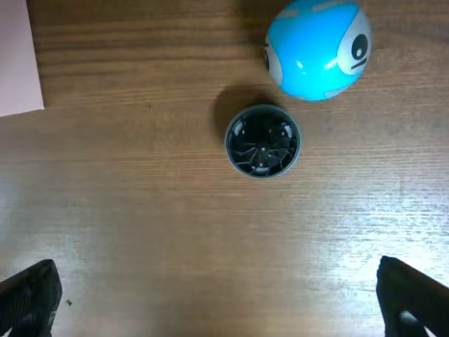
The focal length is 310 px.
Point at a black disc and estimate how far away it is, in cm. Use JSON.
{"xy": [262, 136], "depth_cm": 21.1}
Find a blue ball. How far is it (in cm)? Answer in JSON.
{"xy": [320, 35], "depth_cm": 16.2}
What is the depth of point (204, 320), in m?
0.293
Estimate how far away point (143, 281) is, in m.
0.289
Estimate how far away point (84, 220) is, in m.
0.278
